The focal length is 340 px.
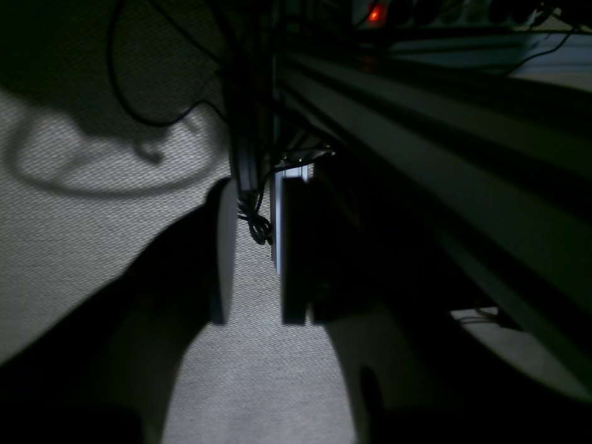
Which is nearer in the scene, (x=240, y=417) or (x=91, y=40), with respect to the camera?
(x=91, y=40)

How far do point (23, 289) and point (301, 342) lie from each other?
2.185 feet

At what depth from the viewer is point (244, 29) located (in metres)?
0.541

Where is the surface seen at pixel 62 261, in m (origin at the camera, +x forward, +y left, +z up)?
(0.678, 0.490, -0.083)

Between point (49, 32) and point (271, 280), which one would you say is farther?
point (271, 280)

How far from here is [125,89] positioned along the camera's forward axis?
553mm

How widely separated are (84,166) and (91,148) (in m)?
0.038

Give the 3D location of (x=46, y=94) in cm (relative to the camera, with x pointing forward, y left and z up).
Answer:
(53.4, 41.2, 21.2)

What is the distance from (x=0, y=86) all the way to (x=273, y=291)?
64.2 centimetres

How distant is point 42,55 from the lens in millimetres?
509

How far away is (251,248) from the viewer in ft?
2.402

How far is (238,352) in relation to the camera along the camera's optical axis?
0.894 m

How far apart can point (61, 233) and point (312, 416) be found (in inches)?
35.36

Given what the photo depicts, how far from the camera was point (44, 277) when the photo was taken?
2.258 ft

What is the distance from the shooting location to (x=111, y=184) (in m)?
0.622

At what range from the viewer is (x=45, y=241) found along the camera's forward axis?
2.135ft
